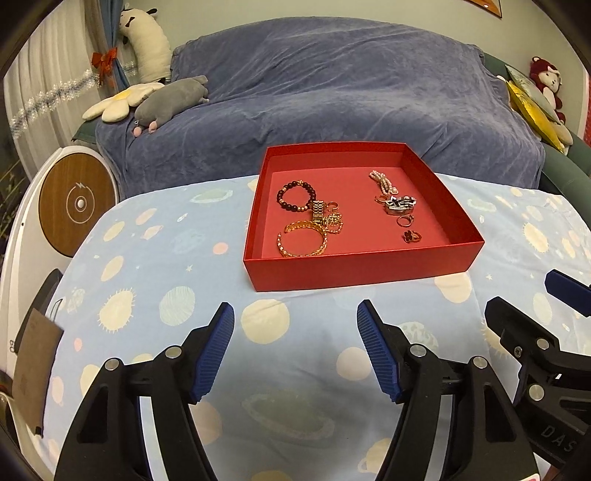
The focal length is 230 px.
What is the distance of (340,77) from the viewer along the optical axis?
85.7cm

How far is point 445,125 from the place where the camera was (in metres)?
0.64

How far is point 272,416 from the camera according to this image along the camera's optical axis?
0.14 metres

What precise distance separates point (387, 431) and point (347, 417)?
35mm

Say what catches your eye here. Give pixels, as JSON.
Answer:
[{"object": "gold watch-style band", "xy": [318, 211]}, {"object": "dark-flower ring", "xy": [412, 236]}]

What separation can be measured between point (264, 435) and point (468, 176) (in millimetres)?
1005

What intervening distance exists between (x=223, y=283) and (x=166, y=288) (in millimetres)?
75

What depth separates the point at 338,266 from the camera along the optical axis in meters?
0.19

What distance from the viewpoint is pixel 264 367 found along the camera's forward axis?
0.563 ft

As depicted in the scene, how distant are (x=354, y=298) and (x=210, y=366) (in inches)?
6.29

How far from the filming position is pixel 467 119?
0.64 meters

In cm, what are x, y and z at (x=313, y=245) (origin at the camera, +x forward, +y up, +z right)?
(25.9, 0.3, 1.8)

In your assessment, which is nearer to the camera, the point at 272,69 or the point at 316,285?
the point at 316,285

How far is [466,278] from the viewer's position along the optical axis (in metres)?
0.20

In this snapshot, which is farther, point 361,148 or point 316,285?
point 361,148

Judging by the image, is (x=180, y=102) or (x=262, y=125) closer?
(x=262, y=125)

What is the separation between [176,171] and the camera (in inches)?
32.26

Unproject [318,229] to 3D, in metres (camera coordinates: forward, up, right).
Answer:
(0.271, 0.023, 0.026)
